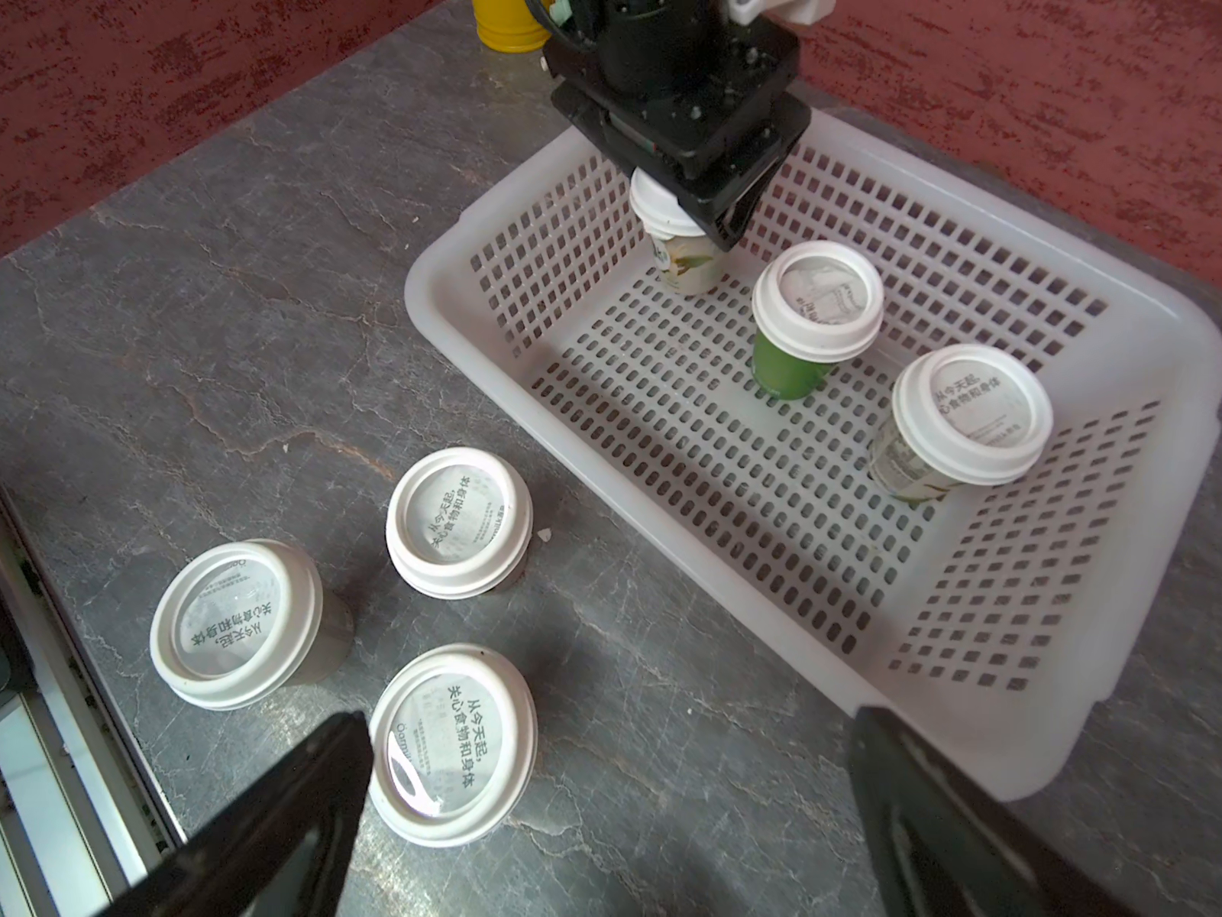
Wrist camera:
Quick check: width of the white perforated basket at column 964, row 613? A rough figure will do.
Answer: 35 cm
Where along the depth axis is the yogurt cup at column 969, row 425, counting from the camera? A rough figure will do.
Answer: 27 cm
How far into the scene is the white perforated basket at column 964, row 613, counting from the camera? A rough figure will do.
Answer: 26 cm
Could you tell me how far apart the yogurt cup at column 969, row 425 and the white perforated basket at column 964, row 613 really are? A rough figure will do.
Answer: 9 cm
